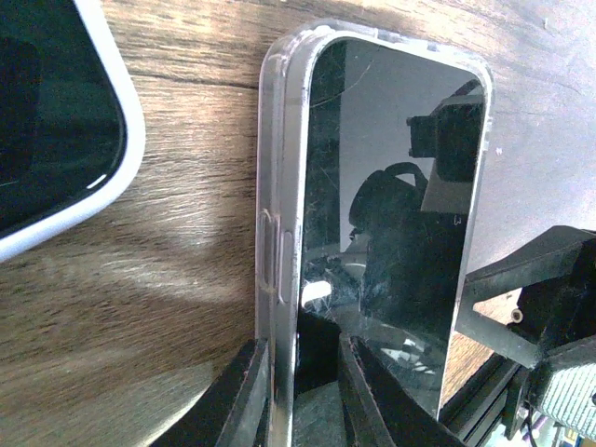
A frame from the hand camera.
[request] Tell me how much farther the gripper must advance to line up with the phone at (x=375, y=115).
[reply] 1.7 centimeters ahead.
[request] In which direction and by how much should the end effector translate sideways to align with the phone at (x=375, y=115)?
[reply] It's 1.7 centimeters to the right.
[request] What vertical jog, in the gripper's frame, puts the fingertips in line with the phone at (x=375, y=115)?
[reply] You'd move 5.9 centimeters up.
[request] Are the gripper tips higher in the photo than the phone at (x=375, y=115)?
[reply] No.
